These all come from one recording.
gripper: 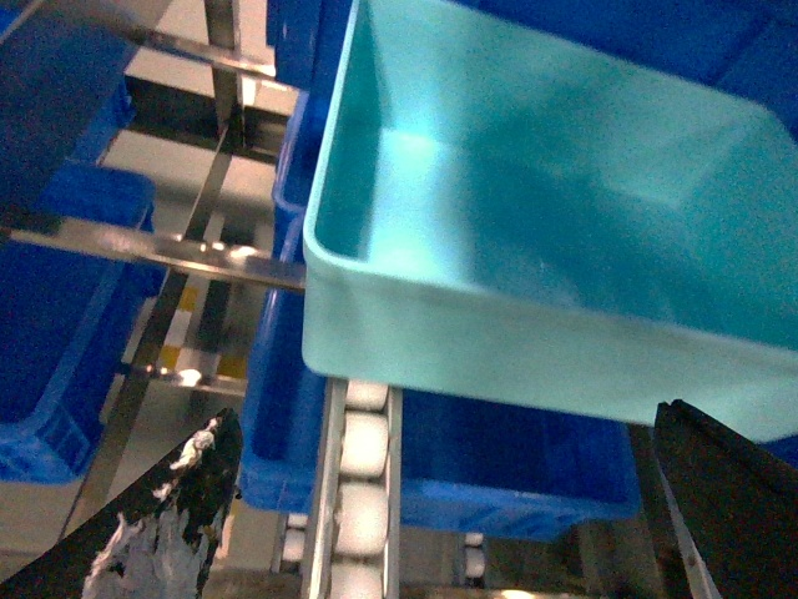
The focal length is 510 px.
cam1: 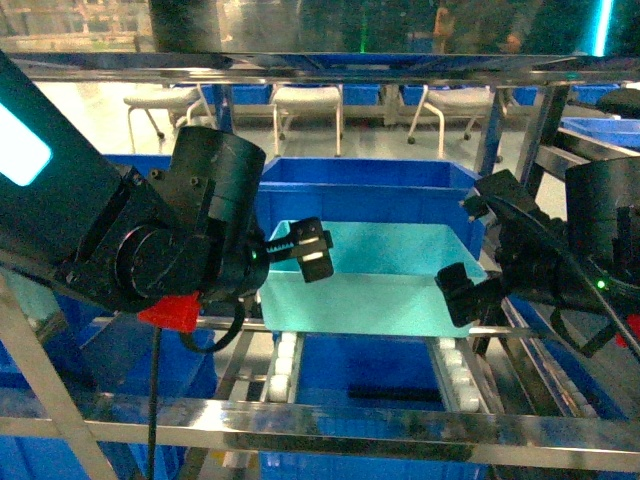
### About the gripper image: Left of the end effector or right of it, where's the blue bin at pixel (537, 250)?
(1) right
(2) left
1

